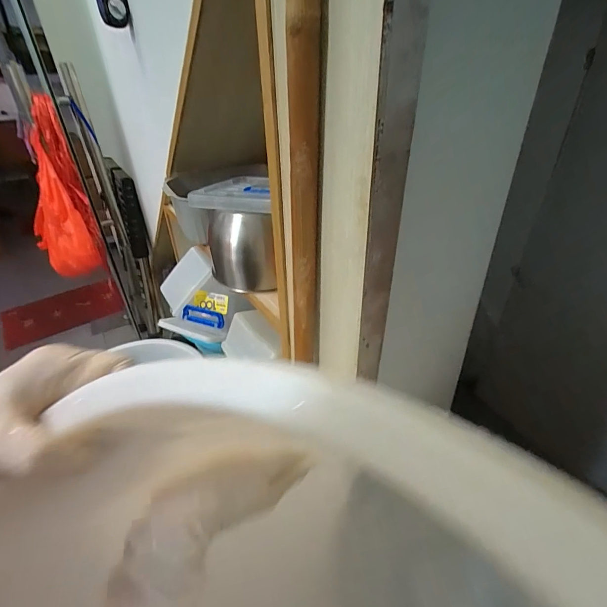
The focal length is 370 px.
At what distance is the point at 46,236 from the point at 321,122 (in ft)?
4.313

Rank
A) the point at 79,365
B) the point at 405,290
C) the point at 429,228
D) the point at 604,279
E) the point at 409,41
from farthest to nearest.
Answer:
the point at 604,279 → the point at 405,290 → the point at 429,228 → the point at 409,41 → the point at 79,365

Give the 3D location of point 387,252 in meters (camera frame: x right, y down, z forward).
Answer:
(0.080, -0.048, 0.354)

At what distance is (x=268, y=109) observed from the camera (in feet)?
1.449

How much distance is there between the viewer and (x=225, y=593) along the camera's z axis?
496 mm

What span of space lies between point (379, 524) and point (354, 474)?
7.7 centimetres

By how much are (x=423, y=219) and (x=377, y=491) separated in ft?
1.328

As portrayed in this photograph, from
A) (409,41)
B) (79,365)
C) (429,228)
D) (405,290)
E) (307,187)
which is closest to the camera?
(79,365)

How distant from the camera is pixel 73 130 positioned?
47.65 inches

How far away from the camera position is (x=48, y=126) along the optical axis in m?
1.085

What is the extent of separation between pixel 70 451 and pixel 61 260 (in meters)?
1.313

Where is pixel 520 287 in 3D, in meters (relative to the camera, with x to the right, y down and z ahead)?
(0.765, -0.057, 1.318)

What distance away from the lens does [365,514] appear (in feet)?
1.810

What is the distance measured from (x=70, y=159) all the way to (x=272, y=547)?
1.221m

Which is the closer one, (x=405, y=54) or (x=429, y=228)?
(x=405, y=54)

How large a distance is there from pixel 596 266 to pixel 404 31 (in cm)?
124.9

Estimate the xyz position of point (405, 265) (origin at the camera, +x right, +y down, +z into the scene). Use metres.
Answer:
(0.120, -0.045, 0.440)

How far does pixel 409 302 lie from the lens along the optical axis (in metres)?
0.485

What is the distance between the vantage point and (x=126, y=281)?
170.6cm

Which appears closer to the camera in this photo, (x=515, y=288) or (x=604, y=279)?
(x=604, y=279)

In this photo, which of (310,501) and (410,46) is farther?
(310,501)

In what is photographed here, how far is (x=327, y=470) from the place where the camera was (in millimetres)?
557

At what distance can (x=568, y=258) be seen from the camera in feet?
3.957
